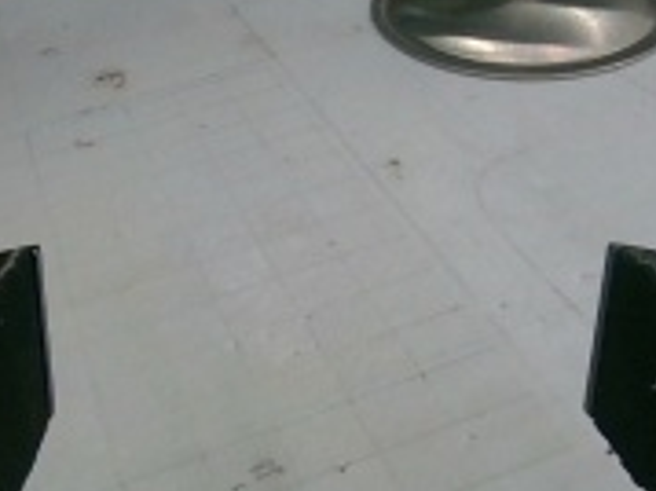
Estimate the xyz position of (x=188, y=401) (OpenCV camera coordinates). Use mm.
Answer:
(-44, 48, 243)

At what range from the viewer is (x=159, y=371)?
0.25m

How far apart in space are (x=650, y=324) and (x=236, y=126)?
279 mm

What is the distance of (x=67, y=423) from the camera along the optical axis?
23.8cm

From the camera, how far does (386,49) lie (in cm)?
40.0

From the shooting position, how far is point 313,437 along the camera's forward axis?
9.15 inches

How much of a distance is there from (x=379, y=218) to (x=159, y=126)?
120 millimetres

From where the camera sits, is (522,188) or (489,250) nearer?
(489,250)

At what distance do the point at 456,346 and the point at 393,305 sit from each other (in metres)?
0.03

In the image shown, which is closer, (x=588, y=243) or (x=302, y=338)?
(x=302, y=338)

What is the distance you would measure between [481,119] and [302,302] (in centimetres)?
12.9

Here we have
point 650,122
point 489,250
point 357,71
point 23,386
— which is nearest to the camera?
point 23,386

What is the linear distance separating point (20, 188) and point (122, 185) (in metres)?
0.05

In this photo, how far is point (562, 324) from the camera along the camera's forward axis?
0.26 meters

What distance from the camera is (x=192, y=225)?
307 millimetres

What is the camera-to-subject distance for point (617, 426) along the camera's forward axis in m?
0.11

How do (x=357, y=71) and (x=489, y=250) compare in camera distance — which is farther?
(x=357, y=71)

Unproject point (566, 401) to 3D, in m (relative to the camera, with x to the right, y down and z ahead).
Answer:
(0.068, 0.045, 0.239)

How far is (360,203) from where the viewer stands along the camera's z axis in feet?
1.02

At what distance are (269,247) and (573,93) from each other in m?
0.16

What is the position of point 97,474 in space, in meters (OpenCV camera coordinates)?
(-0.068, 0.067, 0.225)

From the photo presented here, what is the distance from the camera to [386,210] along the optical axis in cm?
30.7

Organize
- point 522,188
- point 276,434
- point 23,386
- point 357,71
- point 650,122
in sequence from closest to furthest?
point 23,386
point 276,434
point 522,188
point 650,122
point 357,71
